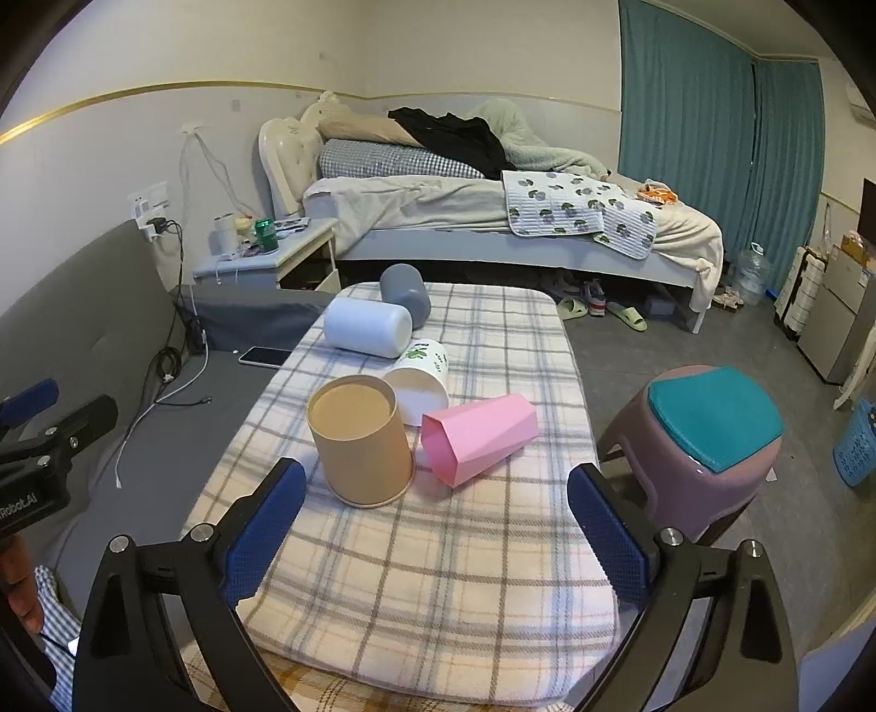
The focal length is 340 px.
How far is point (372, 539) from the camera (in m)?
0.251
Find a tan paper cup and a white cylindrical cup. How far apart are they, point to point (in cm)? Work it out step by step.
Tan paper cup: at (354, 419), depth ≈ 25.0 cm
White cylindrical cup: at (354, 325), depth ≈ 41.4 cm
Difference across the image ≈ 10.2 cm
Depth difference = 41.4 - 25.0 = 16.4 cm
Total distance = √(difference across the image² + depth difference²) = √(10.2² + 16.4²) = 19.3 cm
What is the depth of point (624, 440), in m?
0.472
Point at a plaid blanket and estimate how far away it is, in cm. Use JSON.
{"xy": [479, 594], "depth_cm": 21.1}
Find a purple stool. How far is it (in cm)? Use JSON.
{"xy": [695, 500], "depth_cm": 33.8}
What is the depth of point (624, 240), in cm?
117.7
